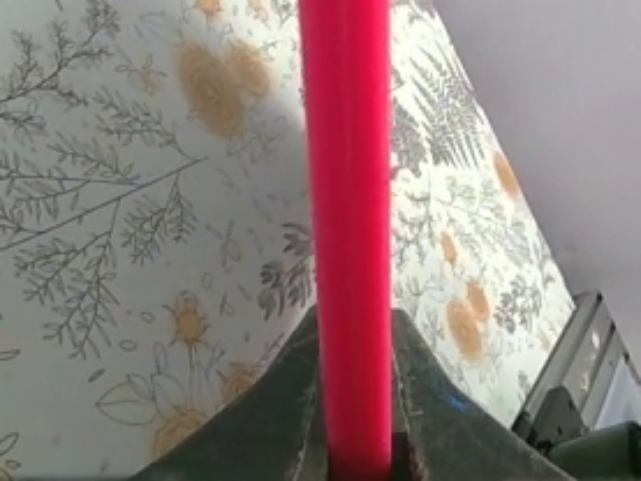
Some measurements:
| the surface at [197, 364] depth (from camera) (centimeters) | 32.8 |
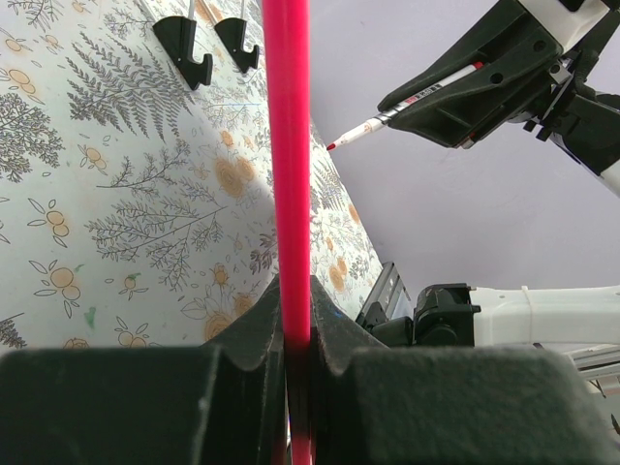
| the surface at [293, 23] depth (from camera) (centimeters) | 5.6 |
